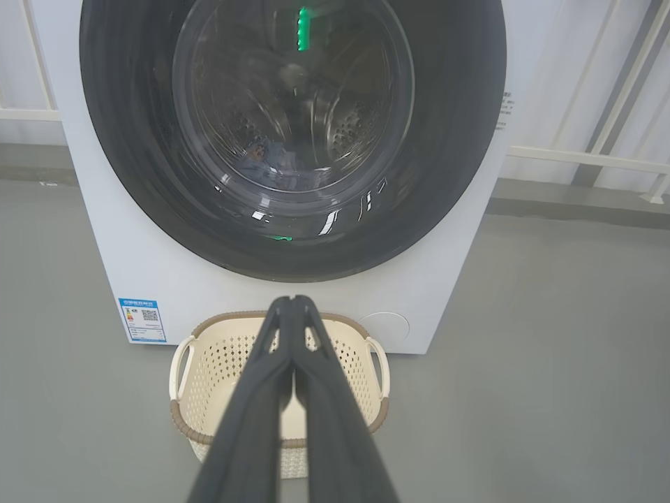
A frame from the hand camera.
- Which is the more faraway one, the spot at (465, 375) or the spot at (631, 355)?
- The spot at (631, 355)
- What's the camera-distance offset of the spot at (4, 173) beyond the spot at (307, 79)? (Unit: meters)
- 0.561 m
- I'd like the distance from the camera to the spot at (657, 270). (Unit: meters)
- 1.118 m
- I'd like the distance from the camera to the spot at (80, 260). (Unit: meters)
- 0.771 m
- How far is the spot at (643, 283) from me, looking through this camera? (Unit: meters)
- 1.043 m
